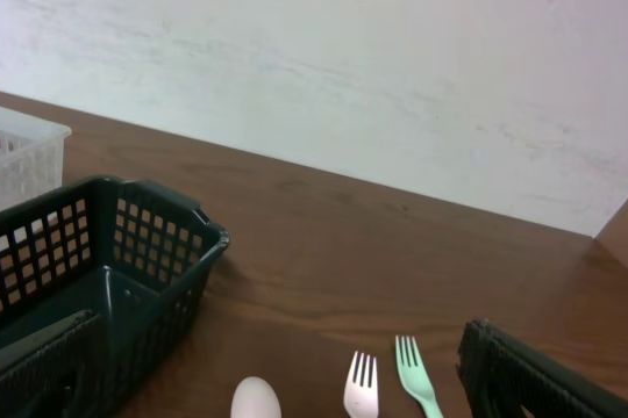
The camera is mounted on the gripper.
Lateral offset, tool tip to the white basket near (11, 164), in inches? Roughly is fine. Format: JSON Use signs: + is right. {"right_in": -8}
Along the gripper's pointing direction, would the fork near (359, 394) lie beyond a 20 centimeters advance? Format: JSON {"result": false}
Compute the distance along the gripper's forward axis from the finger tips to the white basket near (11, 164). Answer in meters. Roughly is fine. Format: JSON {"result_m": 0.20}
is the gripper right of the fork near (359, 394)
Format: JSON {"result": false}
